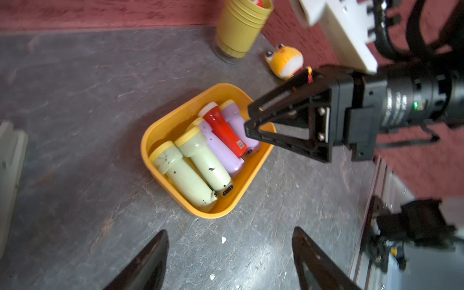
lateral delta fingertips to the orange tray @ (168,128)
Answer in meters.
0.103 m left
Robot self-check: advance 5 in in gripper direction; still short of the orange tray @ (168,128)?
yes
